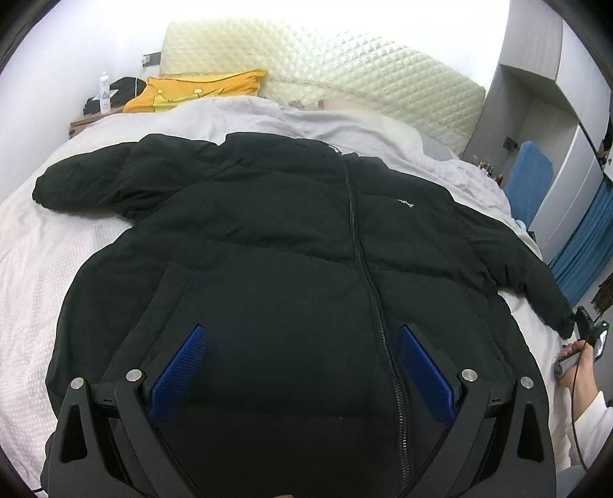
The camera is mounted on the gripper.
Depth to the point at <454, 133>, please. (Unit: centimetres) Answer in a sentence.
The distance between the lens and the point at <454, 133> is 94.8 centimeters.

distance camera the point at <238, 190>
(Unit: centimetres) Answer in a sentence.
The camera sees the point at <238, 190> at a depth of 28.7 centimeters.

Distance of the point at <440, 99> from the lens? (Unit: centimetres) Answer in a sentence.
In camera coordinates, the point at <440, 99> has a depth of 83.6 centimeters.

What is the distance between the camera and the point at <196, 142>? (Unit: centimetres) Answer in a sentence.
The z-distance from the camera to the point at <196, 142> is 33.2 centimeters.

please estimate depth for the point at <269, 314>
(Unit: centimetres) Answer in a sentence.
The point at <269, 314> lies at roughly 17.4 centimeters from the camera.

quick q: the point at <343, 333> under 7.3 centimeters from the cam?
no

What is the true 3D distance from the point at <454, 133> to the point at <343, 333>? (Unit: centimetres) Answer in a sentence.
Between the point at <454, 133> and the point at <343, 333>, the distance is 132.9 centimeters.

